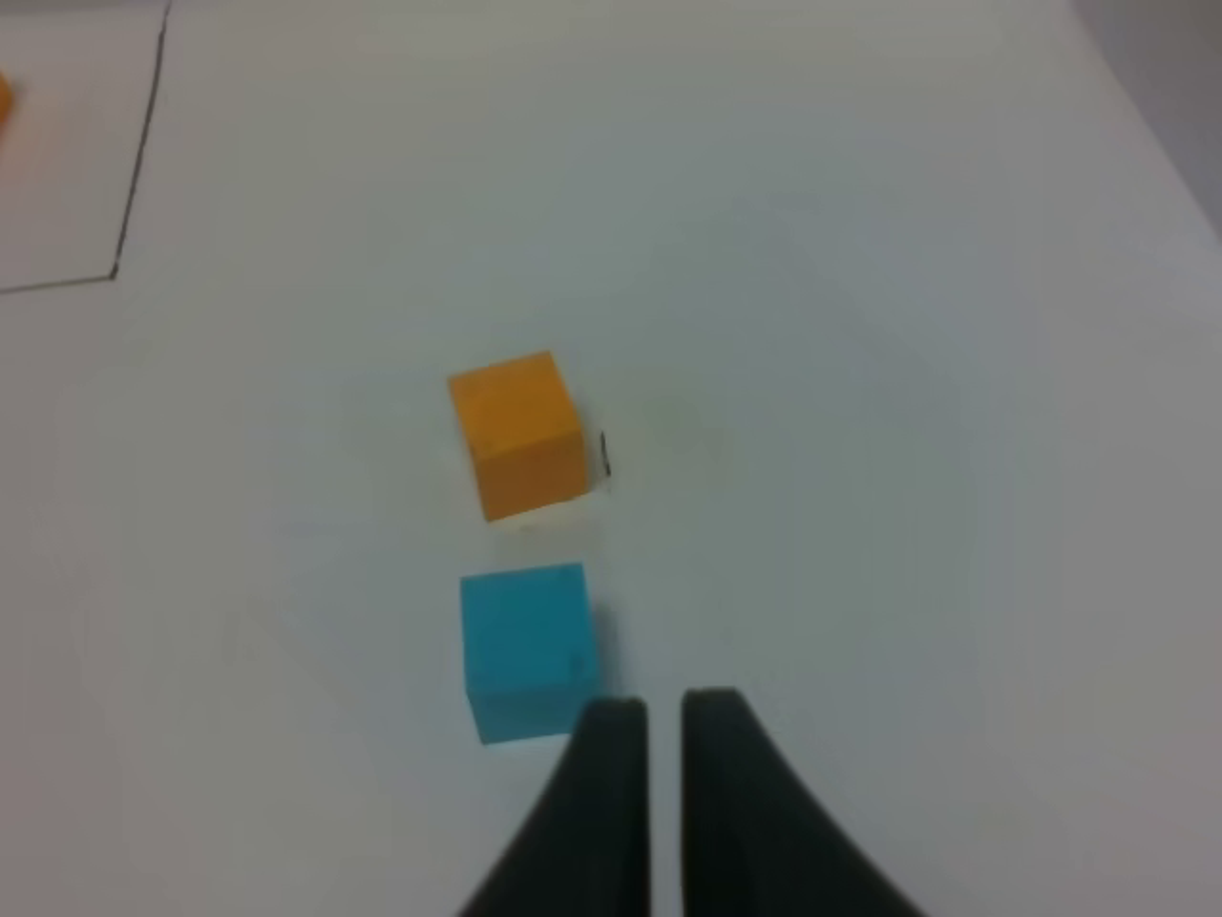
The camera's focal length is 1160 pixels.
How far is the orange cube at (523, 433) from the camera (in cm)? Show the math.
True size ≈ 5.4 cm
Opposite edges: (503, 361), (543, 504)
Size in the image = √((543 - 503)² + (504 - 361)²) = 148 px
Depth = focal length · true size / size in the image = 1160 · 5.4 / 148 = 42.3 cm
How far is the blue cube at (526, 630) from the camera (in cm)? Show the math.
True size ≈ 5.3 cm
Opposite edges: (518, 571), (541, 736)
Size in the image = √((541 - 518)² + (736 - 571)²) = 167 px
Depth = focal length · true size / size in the image = 1160 · 5.3 / 167 = 36.8 cm
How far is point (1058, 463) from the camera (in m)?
0.44
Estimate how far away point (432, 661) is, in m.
0.39
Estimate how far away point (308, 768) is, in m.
0.37
